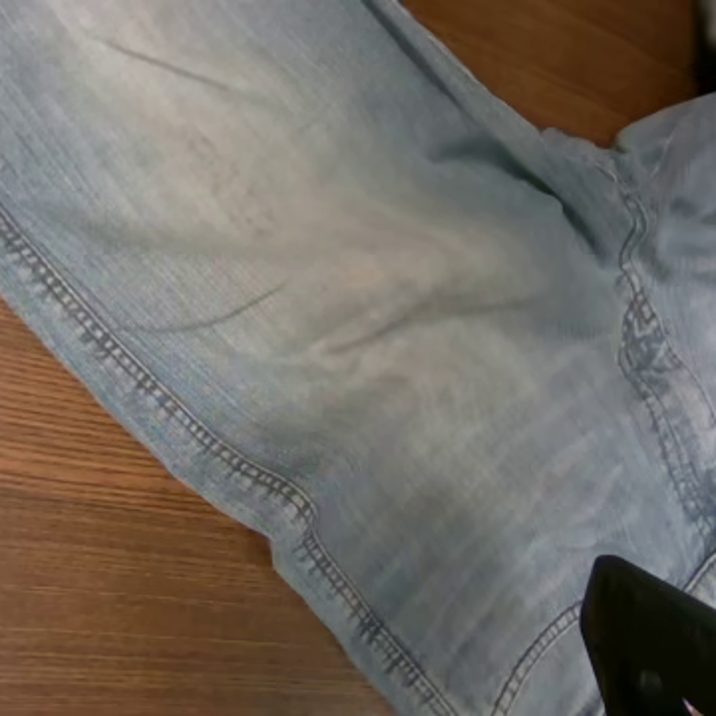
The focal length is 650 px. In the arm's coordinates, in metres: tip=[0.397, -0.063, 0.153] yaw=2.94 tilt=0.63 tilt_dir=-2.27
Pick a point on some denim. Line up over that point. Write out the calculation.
Denim: pixel (428, 319)
Where the gripper would land: (135, 481)
Error right in the picture ≈ 0.132 m
Error up in the picture ≈ 0.072 m
Picture right, in the arm's axes = (cos(yaw), sin(yaw)) = (cos(2.94), sin(2.94)) = (-0.980, 0.200)
Picture up, in the arm's axes = (-sin(yaw), cos(yaw)) = (-0.200, -0.980)
Move = error right × picture right + error up × picture up = 0.132 × (-0.980, 0.200) + 0.072 × (-0.200, -0.980) = (-0.144, -0.044) m
New position = tip + move = (0.397, -0.063) + (-0.144, -0.044) = (0.253, -0.107) m
Distance to move = √((-0.144)² + (-0.044)²) = 0.151 m
Lined up before the move (within 0.02 m)? 0.151 ≥ 0.02, so no
